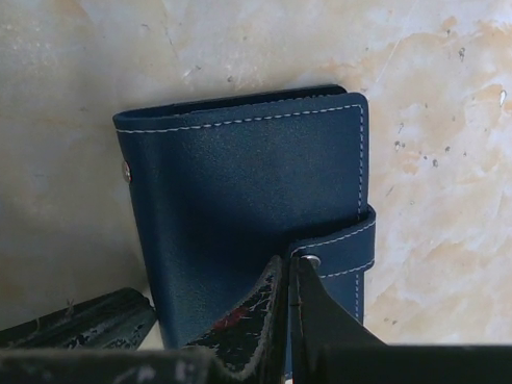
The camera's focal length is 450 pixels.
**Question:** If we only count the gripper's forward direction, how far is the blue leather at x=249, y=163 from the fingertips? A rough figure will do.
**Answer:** 2 cm

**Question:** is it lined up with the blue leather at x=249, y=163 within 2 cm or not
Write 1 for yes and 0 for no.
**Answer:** 0

